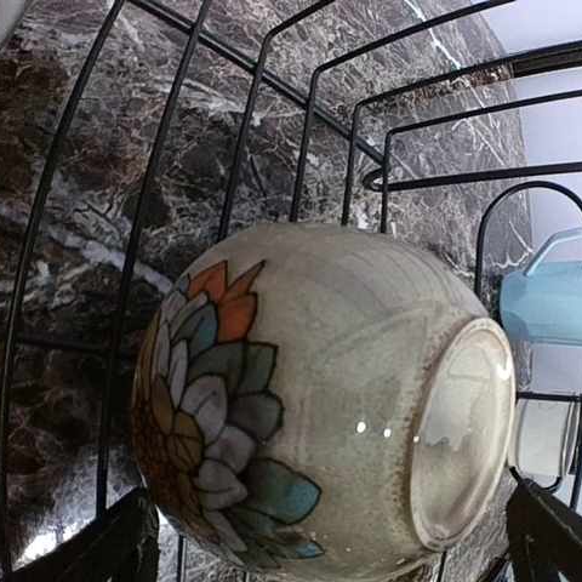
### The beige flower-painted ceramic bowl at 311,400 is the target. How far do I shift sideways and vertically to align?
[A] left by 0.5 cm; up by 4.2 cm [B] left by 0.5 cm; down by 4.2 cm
A

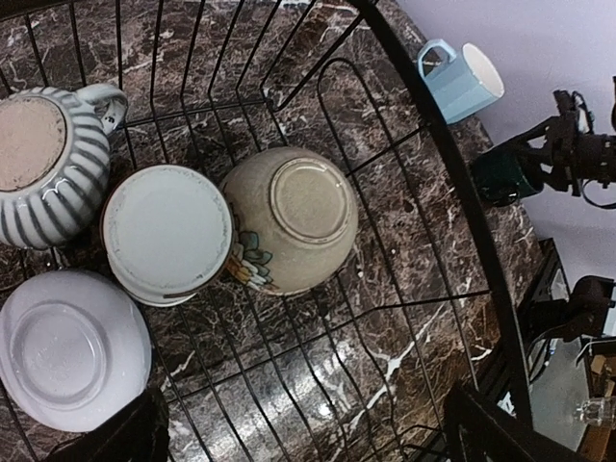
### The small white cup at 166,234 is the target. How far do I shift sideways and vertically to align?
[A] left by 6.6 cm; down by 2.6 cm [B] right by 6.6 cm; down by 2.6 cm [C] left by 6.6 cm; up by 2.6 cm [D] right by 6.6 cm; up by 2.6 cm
C

